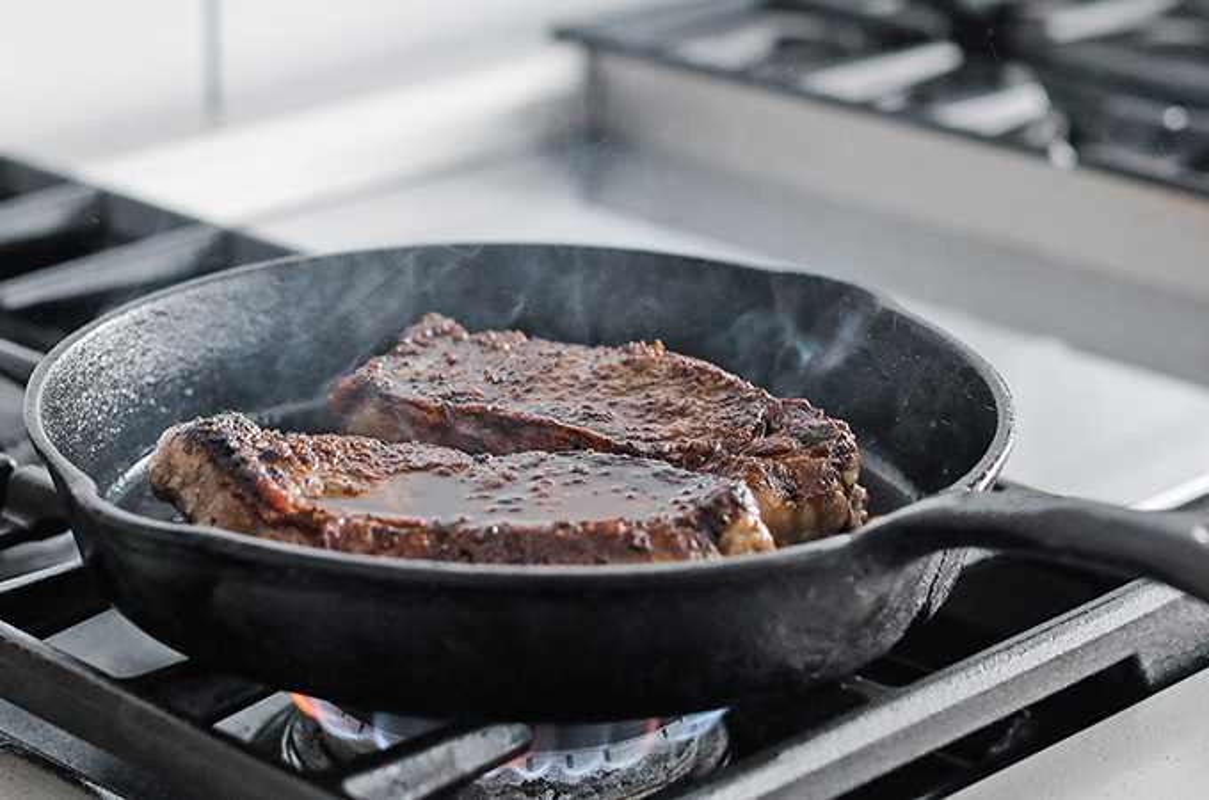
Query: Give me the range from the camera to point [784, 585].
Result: Roughly 62.5 centimetres
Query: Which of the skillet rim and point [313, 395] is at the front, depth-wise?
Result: The skillet rim
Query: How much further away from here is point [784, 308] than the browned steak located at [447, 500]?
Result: Roughly 16.2 centimetres
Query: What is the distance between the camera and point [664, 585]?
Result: Roughly 60.9 centimetres
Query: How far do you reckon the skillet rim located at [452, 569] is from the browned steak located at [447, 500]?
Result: Roughly 9.9 centimetres
